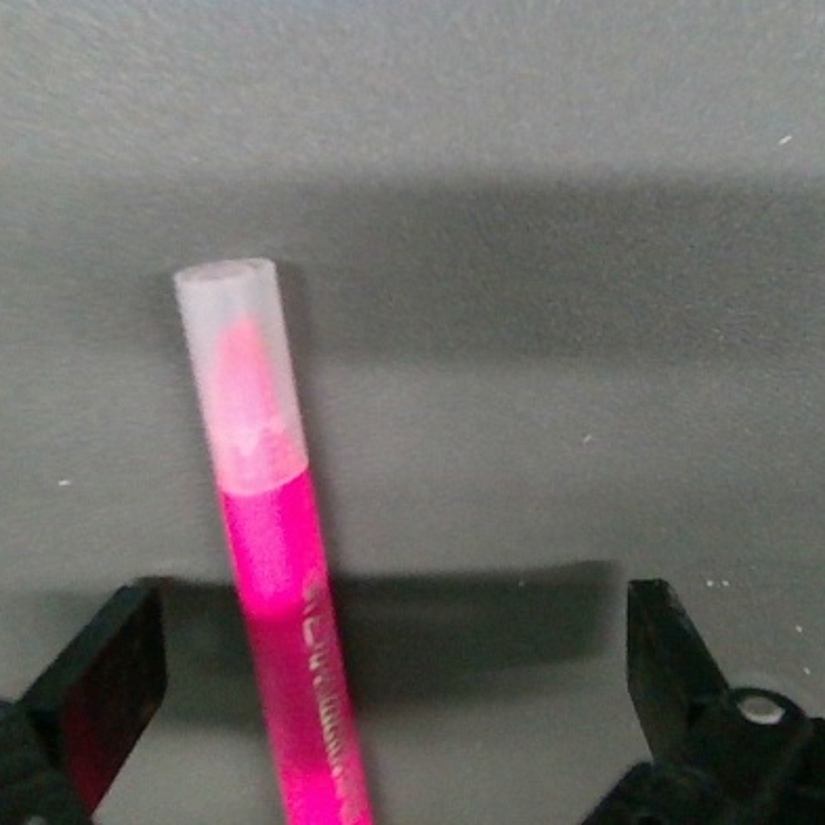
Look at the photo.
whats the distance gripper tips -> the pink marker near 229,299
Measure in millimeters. 81 mm
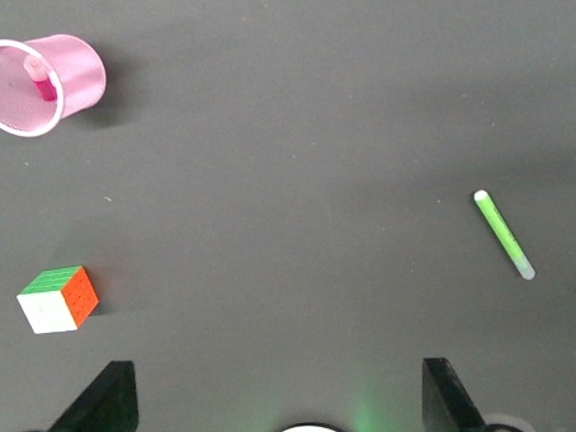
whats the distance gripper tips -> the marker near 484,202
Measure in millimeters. 441 mm
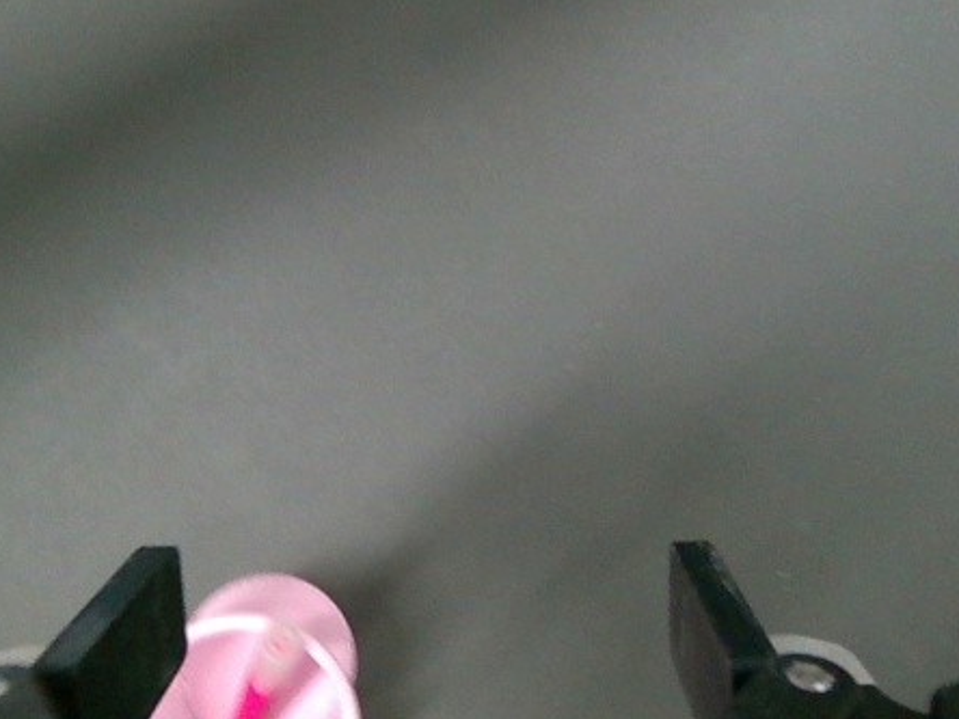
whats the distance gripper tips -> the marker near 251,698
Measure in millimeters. 247 mm
